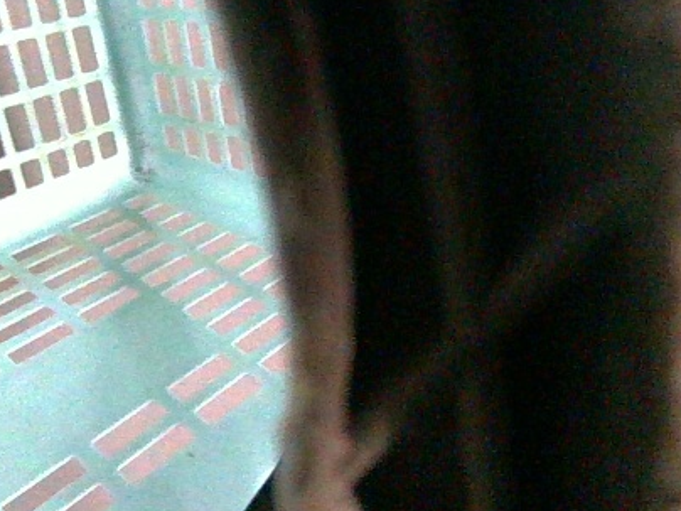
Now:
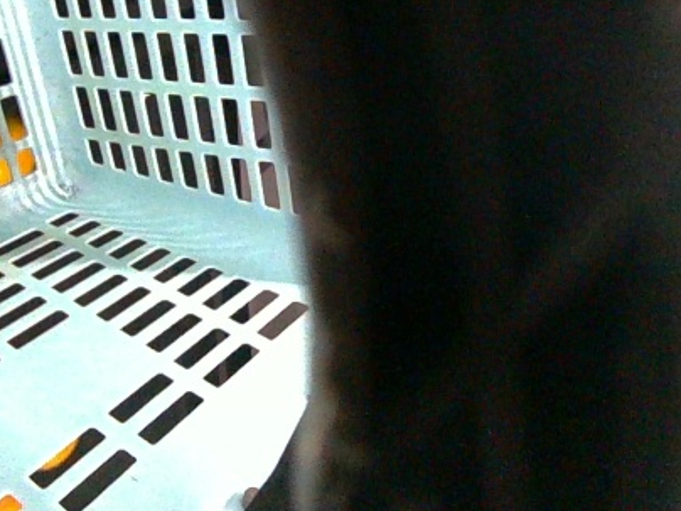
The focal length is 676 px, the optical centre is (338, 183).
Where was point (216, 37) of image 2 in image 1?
out of view
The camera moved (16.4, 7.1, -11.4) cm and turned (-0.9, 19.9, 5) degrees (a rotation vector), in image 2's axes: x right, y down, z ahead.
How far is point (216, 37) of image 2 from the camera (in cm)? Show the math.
Match in image 1: out of view, so can't triangulate
Estimated depth ≈ 28.1 cm
